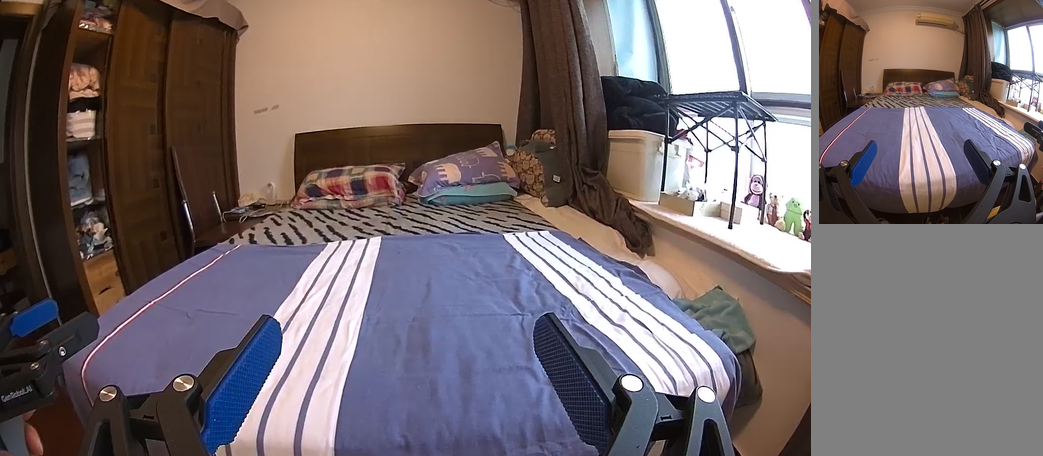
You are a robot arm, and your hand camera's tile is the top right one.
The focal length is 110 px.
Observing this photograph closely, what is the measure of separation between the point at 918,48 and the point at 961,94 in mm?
1289

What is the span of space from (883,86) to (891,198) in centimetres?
205.0

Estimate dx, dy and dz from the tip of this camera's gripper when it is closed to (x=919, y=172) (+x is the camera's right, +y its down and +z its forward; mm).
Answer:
(-25, 181, 202)

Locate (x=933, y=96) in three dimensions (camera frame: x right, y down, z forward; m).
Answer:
(0.047, -0.259, 1.794)

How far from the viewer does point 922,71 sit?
205.0 cm

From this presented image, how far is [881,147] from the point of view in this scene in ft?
1.448

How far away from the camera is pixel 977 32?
1.343 meters

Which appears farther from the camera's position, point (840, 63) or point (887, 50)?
point (887, 50)

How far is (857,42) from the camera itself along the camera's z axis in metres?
1.436

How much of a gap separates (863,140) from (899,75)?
1.770m

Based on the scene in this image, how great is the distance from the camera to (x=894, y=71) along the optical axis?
76.59 inches

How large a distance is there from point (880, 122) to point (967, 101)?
1373 mm

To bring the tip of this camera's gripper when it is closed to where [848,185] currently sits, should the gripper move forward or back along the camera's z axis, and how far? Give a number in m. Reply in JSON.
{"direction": "back", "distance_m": 0.091}

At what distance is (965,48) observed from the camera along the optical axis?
1.922 meters

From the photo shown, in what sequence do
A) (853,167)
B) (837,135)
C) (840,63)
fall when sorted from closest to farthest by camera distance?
(853,167) < (837,135) < (840,63)

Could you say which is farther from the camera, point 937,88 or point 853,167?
point 937,88

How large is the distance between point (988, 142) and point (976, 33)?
1842mm

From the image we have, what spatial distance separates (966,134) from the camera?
0.621m

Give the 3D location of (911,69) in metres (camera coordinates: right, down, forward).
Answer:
(-0.377, -0.862, 2.006)

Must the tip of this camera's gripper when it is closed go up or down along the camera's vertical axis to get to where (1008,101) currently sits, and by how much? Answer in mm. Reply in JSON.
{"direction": "up", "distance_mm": 188}

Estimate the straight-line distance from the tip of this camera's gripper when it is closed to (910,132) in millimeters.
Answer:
500

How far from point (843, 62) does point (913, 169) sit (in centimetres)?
190.9

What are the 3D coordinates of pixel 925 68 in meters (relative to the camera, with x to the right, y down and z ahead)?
(-0.115, -0.909, 2.089)

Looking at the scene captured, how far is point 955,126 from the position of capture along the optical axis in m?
0.733

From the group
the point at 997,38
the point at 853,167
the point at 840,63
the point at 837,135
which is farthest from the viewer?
the point at 997,38

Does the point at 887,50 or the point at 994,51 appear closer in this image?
the point at 994,51

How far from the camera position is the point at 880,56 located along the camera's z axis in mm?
1838
